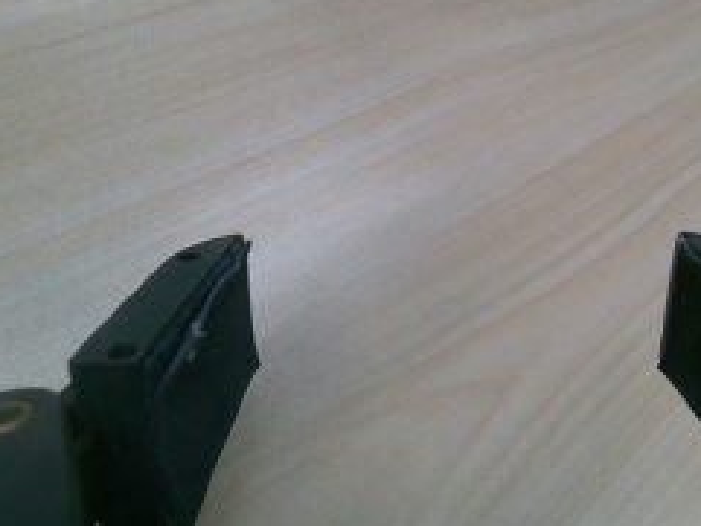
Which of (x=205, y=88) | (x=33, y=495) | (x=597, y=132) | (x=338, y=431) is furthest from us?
(x=597, y=132)

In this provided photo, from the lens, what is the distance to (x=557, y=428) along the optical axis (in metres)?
0.144

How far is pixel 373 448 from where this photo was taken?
0.432ft

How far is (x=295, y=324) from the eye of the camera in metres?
0.137

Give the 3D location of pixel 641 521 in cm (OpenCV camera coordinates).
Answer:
(6.6, 5.9, 14.0)

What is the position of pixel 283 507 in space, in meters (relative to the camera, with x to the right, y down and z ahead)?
(-0.012, 0.046, 0.123)

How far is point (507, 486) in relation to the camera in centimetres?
13.6

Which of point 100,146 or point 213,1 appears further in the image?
point 213,1

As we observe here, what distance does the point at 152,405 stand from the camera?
0.068 metres

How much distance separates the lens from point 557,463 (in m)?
0.140

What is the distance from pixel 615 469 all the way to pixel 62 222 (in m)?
0.133

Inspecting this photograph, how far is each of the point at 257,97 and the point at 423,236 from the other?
0.053 metres

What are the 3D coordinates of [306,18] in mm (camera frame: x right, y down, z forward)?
(-12, -66, 170)

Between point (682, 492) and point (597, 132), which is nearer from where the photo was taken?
point (682, 492)

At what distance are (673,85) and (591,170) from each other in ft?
0.184

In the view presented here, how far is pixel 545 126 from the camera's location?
7.03 inches

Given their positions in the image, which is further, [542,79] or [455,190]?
[542,79]

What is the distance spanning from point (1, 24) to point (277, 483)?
0.386 feet

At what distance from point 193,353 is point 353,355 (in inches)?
2.51

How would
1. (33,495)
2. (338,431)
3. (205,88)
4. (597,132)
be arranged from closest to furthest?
1. (33,495)
2. (338,431)
3. (205,88)
4. (597,132)

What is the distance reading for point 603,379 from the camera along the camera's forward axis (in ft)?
0.498

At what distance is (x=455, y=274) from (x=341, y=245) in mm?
29

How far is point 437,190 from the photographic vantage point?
16.0 cm
